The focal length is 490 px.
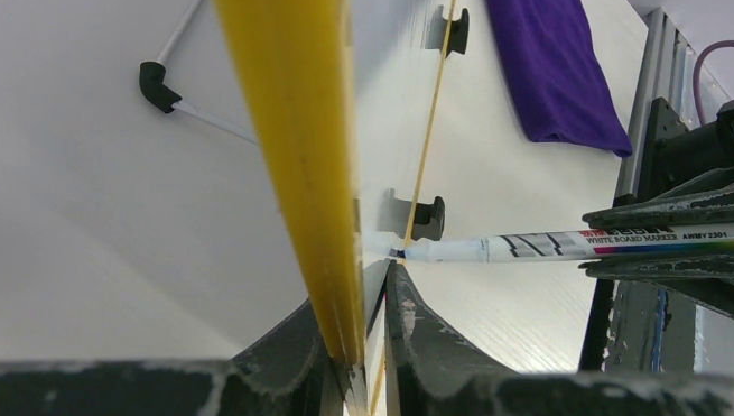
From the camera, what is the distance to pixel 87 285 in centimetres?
19.2

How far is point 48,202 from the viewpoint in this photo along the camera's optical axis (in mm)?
193

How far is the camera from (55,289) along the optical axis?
7.29 inches

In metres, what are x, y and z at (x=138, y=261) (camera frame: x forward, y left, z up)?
(0.204, 0.097, -0.023)

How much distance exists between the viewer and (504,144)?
14.53 inches

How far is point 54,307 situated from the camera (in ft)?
0.601

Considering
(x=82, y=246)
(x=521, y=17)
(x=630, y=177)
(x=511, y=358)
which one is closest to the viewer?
(x=82, y=246)

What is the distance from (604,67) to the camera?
1.669 ft

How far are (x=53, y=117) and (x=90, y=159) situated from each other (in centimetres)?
2.3

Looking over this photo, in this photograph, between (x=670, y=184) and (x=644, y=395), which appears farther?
(x=670, y=184)

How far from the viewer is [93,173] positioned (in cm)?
20.6

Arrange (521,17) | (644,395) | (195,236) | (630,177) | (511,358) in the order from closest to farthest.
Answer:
(644,395)
(195,236)
(511,358)
(521,17)
(630,177)

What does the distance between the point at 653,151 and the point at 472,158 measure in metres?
0.260

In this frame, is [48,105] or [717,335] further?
[717,335]

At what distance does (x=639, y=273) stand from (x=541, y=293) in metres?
0.186

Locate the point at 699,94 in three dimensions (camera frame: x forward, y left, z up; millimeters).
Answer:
(644, -449, 153)

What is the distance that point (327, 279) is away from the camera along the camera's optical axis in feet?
0.235

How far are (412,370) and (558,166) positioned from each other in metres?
0.372

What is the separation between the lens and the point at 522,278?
0.333 metres

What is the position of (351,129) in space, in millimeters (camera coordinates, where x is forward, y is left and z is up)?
(55, 2, 9)

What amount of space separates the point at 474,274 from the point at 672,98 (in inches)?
17.27

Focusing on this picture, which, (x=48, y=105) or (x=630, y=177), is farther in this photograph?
(x=630, y=177)
